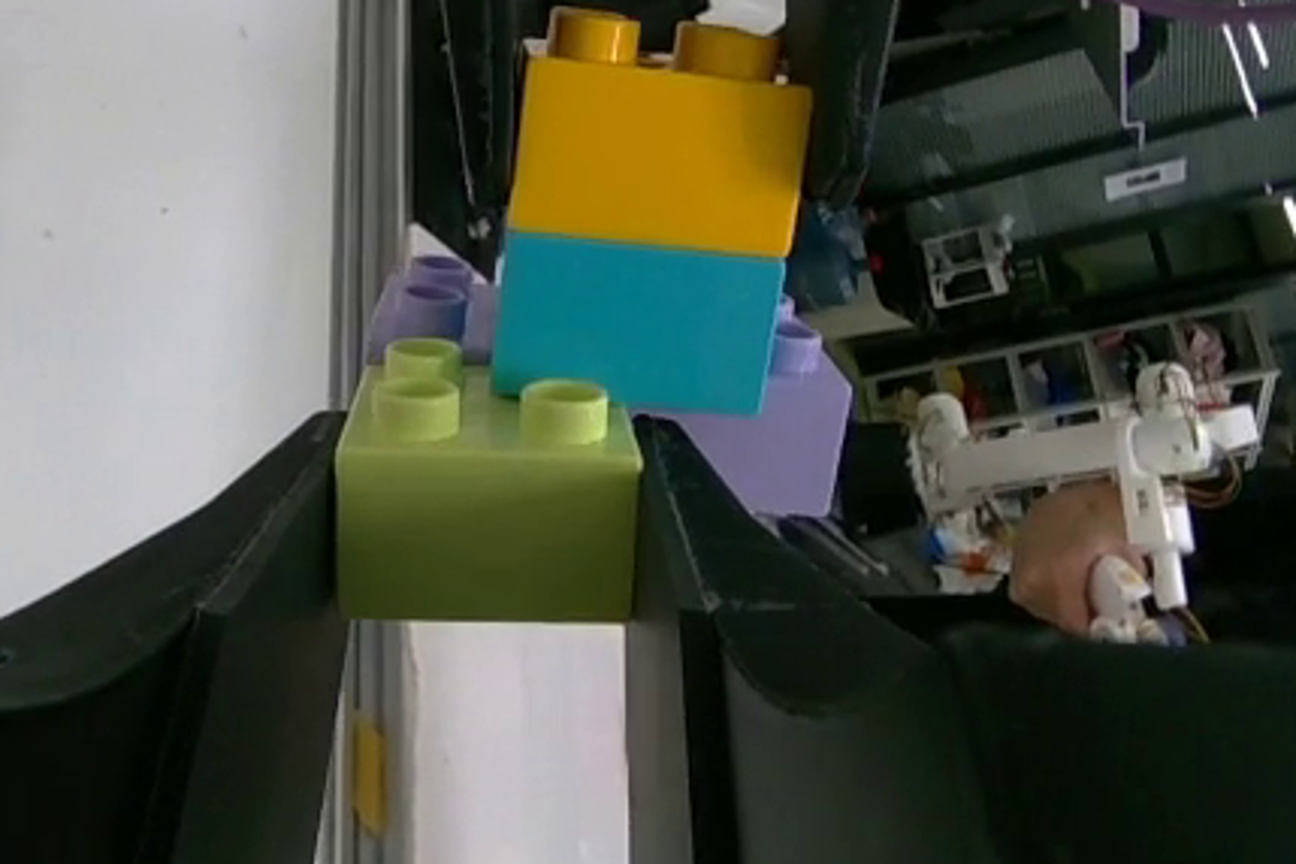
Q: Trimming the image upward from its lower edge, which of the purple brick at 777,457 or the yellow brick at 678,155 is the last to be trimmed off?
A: the yellow brick
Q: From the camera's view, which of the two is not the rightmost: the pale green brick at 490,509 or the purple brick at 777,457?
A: the pale green brick
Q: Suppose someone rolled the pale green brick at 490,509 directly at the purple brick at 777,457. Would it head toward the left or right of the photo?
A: right
